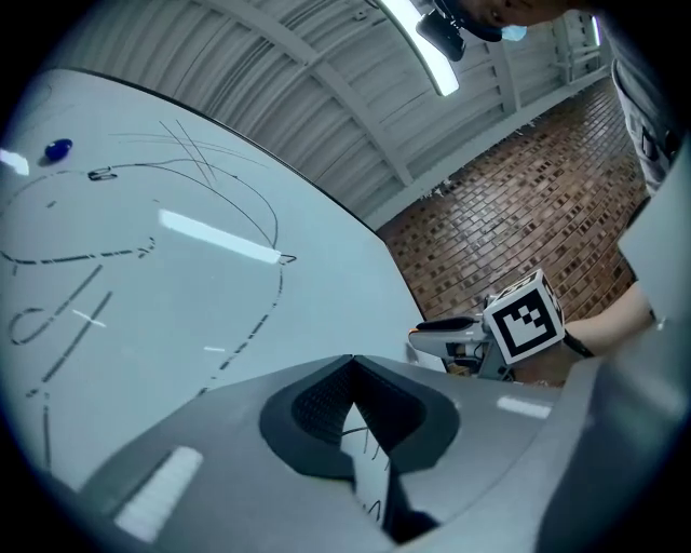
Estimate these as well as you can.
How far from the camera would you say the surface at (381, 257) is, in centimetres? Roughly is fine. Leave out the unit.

44

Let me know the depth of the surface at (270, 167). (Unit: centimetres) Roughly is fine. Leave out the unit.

25

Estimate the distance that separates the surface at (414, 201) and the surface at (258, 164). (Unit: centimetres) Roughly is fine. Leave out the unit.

144

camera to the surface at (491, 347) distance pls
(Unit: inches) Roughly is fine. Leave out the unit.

5

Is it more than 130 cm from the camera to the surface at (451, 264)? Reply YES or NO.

NO.

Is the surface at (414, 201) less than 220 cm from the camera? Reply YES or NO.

YES.

